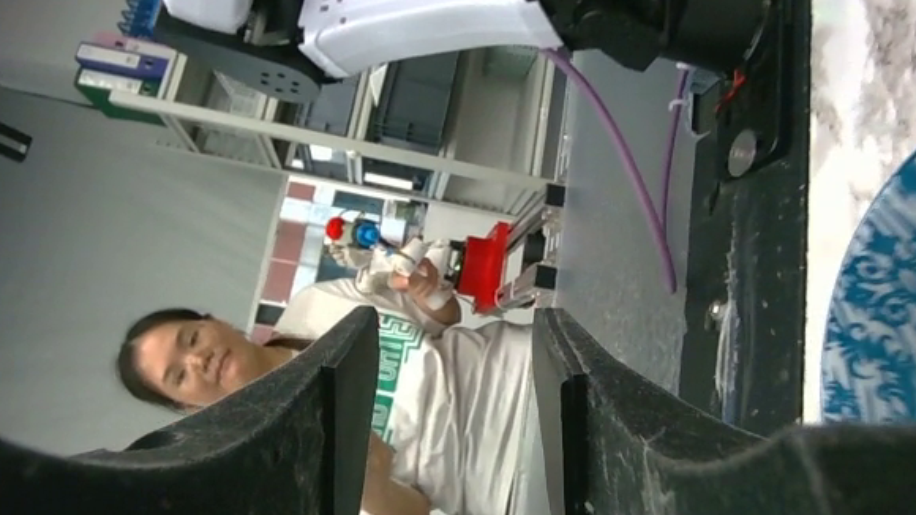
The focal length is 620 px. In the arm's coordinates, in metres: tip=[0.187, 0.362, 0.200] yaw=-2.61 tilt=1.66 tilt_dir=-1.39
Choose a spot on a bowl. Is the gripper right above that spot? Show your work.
Bowl: pixel (904, 351)
Going straight down, the gripper lands at: (861, 391)
Offset right in the picture ≈ 0.012 m
Offset up in the picture ≈ 0.005 m
Picture right, in the arm's axes = (cos(yaw), sin(yaw)) = (cos(-2.61), sin(-2.61)) = (-0.862, -0.507)
Picture up, in the arm's axes = (-sin(yaw), cos(yaw)) = (0.507, -0.862)
Move = offset right * picture right + offset up * picture up = 0.012 * (-0.862, -0.507) + 0.005 * (0.507, -0.862) = (-0.008, -0.010) m
Target = tip + move = (0.187, 0.362) + (-0.008, -0.010) = (0.179, 0.352) m
Distance to move = sqrt((-0.008)^2 + (-0.010)^2) = 0.013 m
Lined up (within 0.02 m)? 0.013 < 0.02, so yes
